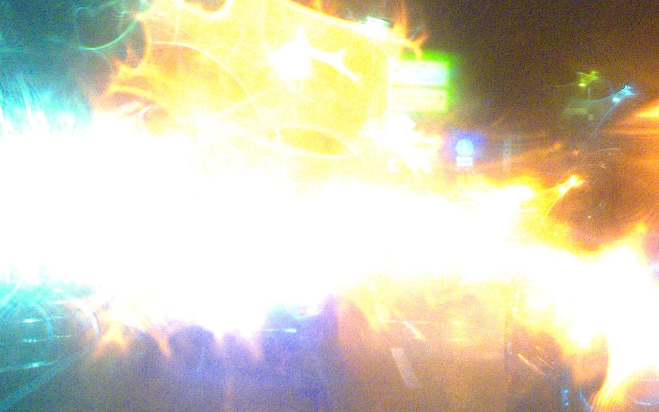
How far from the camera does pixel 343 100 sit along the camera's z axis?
6196cm

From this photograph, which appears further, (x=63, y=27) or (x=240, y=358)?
(x=63, y=27)

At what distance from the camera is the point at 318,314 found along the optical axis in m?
14.4

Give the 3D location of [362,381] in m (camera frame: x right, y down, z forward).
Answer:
(0.29, 1.51, 14.31)

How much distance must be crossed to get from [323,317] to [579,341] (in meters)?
6.43

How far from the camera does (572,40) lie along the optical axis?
61380mm

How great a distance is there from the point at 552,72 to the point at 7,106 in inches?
1082

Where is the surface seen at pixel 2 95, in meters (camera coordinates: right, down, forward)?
(-15.08, -5.06, 76.15)

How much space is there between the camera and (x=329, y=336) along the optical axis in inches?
568

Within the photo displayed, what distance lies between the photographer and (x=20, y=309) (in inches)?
761

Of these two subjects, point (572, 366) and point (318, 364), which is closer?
point (572, 366)

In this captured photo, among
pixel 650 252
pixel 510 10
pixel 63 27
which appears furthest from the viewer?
pixel 510 10

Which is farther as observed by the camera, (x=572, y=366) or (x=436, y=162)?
(x=436, y=162)

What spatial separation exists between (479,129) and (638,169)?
50033 millimetres

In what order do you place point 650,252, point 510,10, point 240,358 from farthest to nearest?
point 510,10, point 240,358, point 650,252

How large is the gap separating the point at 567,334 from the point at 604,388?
315 mm

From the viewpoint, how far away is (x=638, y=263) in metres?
8.15

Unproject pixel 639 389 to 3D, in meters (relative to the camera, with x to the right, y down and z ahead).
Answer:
(1.51, 0.89, 8.09)

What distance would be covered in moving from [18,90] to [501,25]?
25.4m

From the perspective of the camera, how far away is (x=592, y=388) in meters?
8.08

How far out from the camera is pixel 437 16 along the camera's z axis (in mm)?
61641

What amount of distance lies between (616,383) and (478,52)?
54.2 meters

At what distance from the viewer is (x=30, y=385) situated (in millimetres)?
12538
